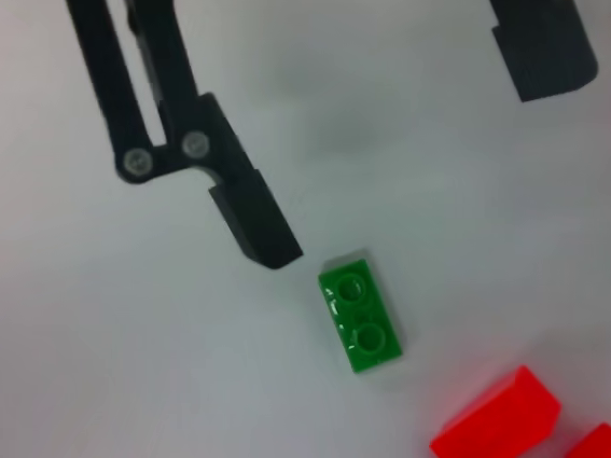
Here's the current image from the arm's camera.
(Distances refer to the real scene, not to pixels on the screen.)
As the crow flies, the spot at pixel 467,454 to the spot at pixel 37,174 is 6.4 inches.
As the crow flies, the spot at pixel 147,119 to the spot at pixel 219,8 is 1.8 inches.
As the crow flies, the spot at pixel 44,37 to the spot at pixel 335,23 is 4.0 inches.
